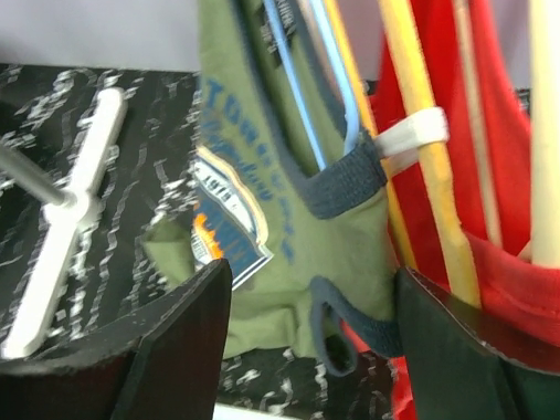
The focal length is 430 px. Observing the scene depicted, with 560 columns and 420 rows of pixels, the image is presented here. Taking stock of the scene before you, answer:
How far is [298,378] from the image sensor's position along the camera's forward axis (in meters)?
0.47

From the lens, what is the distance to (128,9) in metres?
0.58

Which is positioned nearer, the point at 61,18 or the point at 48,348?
the point at 48,348

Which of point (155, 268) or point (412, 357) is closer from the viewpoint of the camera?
point (412, 357)

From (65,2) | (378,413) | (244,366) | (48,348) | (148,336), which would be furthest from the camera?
(65,2)

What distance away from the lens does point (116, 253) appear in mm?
563

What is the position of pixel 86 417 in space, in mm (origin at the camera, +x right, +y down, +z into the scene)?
(-26, 28, 60)

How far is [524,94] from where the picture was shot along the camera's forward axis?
566 millimetres

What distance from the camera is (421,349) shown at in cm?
11.1

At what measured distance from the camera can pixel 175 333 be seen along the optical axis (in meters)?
0.10

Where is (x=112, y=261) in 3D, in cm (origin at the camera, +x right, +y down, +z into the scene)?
(-21.1, 6.5, 56.0)

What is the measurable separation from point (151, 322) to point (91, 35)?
2.129 ft

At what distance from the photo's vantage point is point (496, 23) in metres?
0.50

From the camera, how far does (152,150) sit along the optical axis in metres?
0.62

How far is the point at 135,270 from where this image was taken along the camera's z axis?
0.55m

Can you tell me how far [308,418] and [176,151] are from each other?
15.11 inches

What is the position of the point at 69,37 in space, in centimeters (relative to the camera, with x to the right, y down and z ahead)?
(-30.2, -24.8, 64.7)

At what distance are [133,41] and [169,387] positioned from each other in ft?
2.08

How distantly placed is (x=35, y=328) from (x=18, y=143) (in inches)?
11.55

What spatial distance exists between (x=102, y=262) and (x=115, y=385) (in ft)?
1.75

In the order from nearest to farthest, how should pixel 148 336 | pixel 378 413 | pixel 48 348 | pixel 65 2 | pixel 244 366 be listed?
pixel 148 336
pixel 378 413
pixel 244 366
pixel 48 348
pixel 65 2

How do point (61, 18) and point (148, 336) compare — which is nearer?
point (148, 336)

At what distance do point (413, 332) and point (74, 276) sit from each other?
0.53 m
